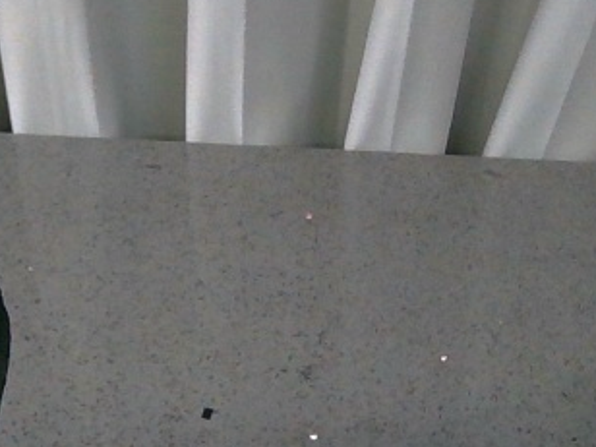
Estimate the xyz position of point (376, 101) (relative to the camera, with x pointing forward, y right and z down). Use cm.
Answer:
(62.0, 6.2, -9.8)

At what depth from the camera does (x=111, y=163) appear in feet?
2.02

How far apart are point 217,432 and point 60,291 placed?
0.492 feet

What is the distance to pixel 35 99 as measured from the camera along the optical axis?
621 mm

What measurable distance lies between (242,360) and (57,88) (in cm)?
29.2

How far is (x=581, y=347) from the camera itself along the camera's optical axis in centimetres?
48.8

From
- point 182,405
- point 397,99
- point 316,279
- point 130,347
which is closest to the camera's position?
point 182,405

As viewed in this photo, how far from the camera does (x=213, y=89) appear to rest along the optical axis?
0.61 m

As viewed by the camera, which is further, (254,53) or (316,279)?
(254,53)

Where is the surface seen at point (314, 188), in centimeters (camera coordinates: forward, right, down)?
(60.5, 1.2, -2.8)

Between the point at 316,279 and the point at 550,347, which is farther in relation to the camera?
the point at 316,279

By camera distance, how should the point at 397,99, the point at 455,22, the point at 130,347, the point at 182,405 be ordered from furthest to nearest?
the point at 397,99 → the point at 455,22 → the point at 130,347 → the point at 182,405

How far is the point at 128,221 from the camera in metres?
0.56

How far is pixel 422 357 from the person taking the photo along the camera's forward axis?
1.549ft

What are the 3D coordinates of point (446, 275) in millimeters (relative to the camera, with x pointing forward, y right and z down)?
(534, 99, 34)

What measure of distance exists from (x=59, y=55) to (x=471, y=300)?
35.9 cm

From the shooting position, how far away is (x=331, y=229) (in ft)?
1.85

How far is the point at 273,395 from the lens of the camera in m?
0.44

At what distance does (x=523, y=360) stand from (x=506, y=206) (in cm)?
16.1

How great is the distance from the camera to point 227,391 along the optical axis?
44.1cm

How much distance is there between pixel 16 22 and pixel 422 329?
377mm

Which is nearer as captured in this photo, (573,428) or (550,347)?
(573,428)

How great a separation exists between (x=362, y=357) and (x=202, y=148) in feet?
0.83
